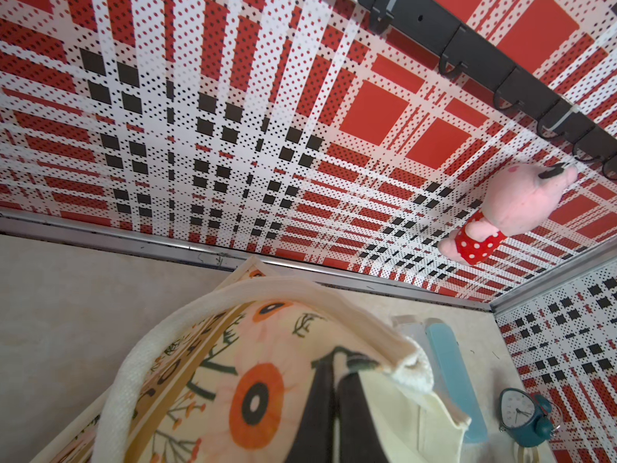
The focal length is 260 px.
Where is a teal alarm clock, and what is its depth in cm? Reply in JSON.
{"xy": [527, 415], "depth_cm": 53.4}
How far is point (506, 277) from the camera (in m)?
0.733
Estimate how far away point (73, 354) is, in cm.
33.7
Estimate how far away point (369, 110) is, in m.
0.341
